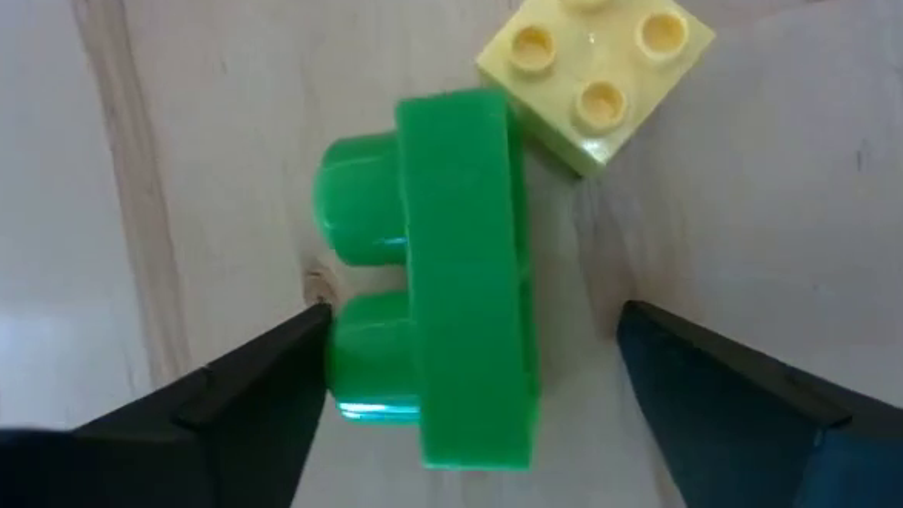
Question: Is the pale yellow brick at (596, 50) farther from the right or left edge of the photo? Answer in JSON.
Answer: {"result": "left"}

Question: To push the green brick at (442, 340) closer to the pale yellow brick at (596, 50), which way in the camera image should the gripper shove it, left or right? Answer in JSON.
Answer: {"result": "right"}

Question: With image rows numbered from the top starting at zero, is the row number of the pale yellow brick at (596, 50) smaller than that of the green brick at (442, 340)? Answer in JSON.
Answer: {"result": "yes"}

